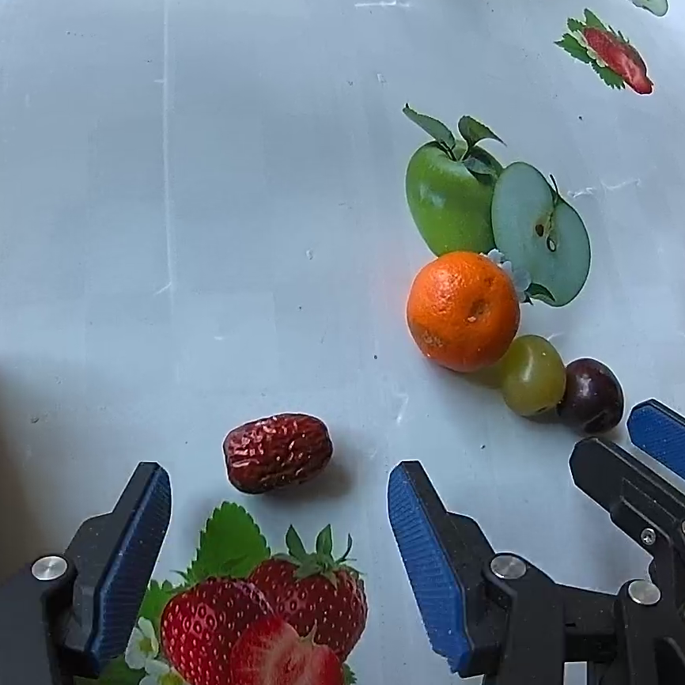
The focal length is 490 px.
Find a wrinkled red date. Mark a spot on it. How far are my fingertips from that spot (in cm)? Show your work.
Where the fingertips would meet: at (277, 473), depth ≈ 13.1 cm
Wrinkled red date: at (278, 450), depth ≈ 12.2 cm
Forward = object depth - fingertip depth = 12.2 - 13.1 = -0.9 cm
Right of the fingertips ≈ 0.0 cm
Down from the fingertips ≈ -0.8 cm
Distance = √(forward² + right² + down²) = √((-0.9)² + 0.0² + (-0.8)²) = 1.2 cm
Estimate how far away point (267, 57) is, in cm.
15.8
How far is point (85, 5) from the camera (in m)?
0.146
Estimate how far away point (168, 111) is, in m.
0.149
